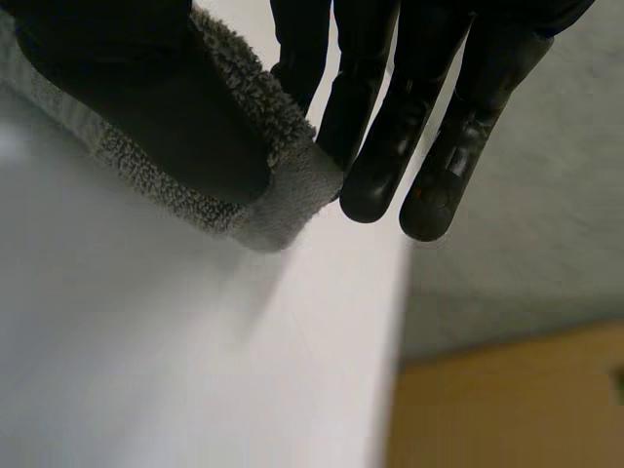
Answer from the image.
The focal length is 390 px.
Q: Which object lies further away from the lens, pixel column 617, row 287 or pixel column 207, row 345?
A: That would be pixel column 617, row 287.
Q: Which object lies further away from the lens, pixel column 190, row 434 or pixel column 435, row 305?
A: That would be pixel column 435, row 305.
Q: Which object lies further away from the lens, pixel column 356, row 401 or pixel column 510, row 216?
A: That would be pixel column 510, row 216.
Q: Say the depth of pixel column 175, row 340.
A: Looks like 17.0 centimeters.
